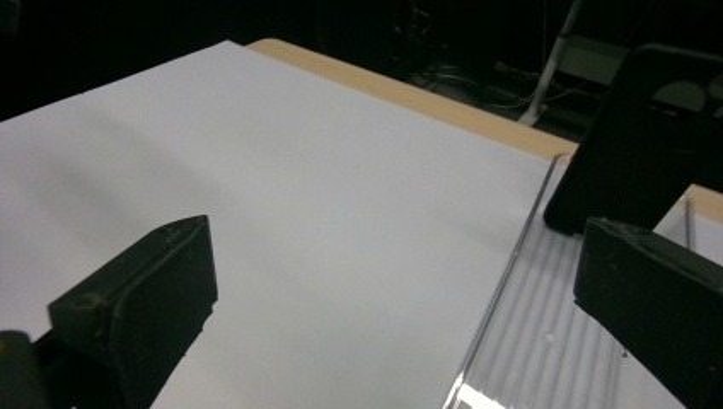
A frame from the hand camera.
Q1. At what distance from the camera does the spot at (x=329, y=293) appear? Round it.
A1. 0.29 m

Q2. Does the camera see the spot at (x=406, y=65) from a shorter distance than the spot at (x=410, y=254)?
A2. no

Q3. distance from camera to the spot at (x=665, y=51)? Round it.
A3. 0.24 m

